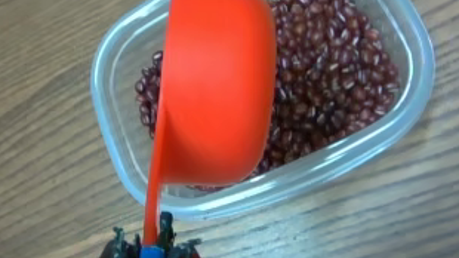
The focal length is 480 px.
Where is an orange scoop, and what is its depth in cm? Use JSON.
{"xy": [219, 54], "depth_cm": 11.5}
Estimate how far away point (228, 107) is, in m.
0.114
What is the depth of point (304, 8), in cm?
26.5
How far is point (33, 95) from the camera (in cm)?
36.5
